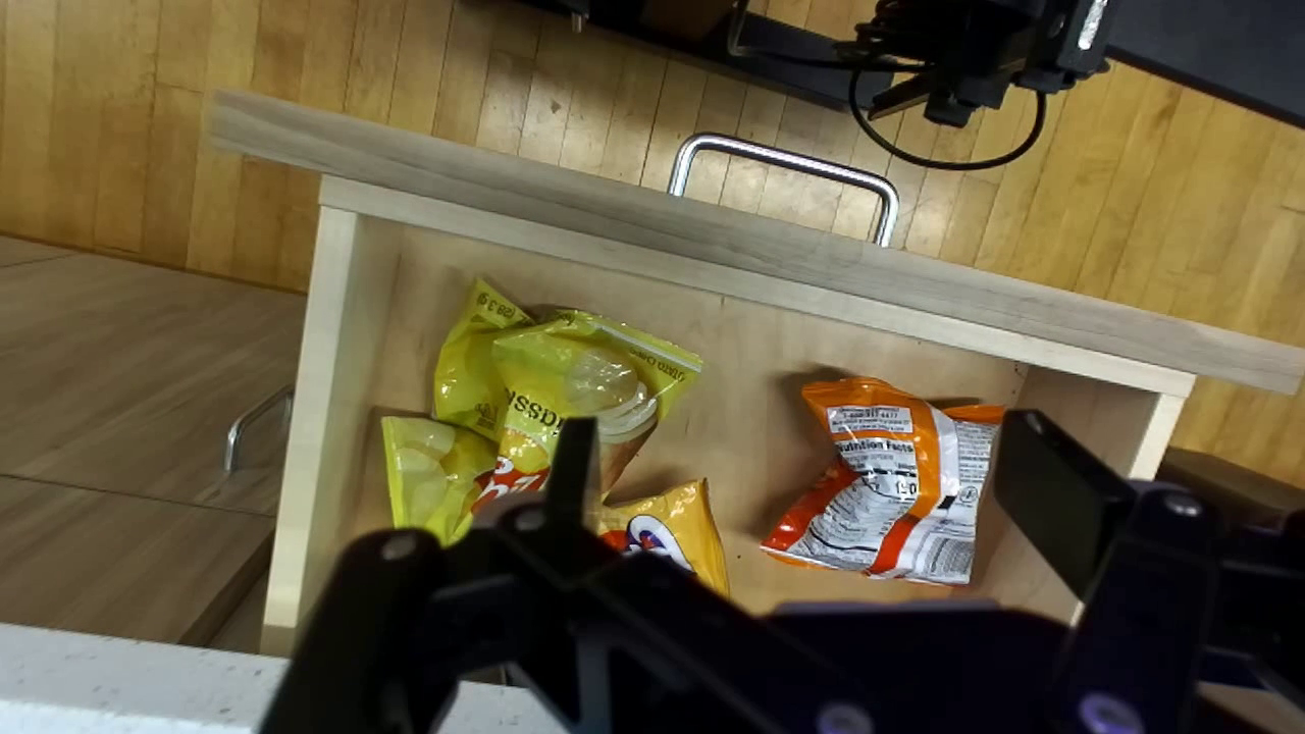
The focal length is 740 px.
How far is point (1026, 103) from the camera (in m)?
1.083
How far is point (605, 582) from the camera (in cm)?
9.1
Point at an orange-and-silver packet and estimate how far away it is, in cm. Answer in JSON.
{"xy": [896, 489], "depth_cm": 35.1}
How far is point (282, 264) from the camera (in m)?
1.020
